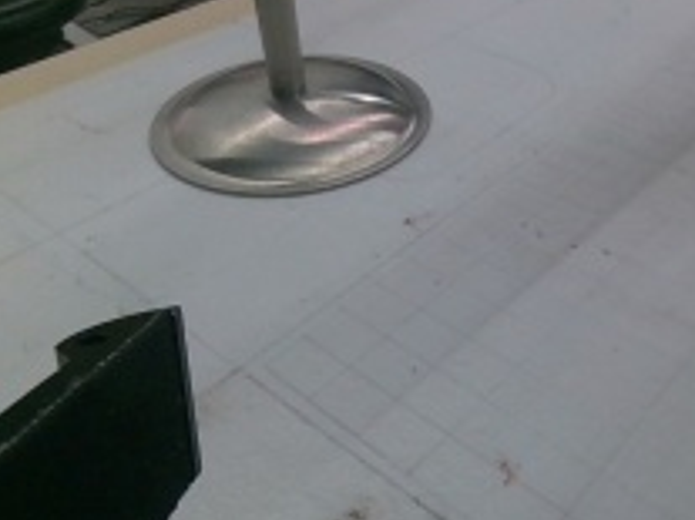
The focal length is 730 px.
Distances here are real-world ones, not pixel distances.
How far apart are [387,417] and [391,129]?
0.613 feet

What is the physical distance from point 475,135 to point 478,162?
0.083 feet

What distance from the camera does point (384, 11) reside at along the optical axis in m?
0.519

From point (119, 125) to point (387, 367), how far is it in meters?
0.232

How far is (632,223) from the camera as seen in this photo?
12.50 inches

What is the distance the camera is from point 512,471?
0.743ft

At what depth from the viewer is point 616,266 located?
0.296 metres

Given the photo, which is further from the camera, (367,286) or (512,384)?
(367,286)

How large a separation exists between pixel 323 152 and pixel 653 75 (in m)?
0.210

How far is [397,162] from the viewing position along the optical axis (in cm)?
37.1

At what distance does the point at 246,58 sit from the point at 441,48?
122mm

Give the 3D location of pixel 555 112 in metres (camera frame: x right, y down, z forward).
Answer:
(0.117, -0.083, 0.399)

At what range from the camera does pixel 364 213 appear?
1.117ft

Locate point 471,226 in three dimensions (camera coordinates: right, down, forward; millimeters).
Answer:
(57, -15, 326)

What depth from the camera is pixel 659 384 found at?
0.246m

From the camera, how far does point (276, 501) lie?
9.02 inches

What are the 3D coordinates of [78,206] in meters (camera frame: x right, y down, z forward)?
(-0.121, -0.024, 0.363)

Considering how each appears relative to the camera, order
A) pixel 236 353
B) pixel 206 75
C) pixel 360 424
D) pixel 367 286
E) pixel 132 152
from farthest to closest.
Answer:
pixel 206 75 → pixel 132 152 → pixel 367 286 → pixel 236 353 → pixel 360 424

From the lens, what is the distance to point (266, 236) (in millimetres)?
333

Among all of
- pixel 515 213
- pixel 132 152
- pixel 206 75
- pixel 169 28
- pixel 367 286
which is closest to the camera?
pixel 367 286

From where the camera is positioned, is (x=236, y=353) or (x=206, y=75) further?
(x=206, y=75)

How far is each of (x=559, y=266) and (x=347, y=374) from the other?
10.3 centimetres

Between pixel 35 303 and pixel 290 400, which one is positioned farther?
pixel 35 303
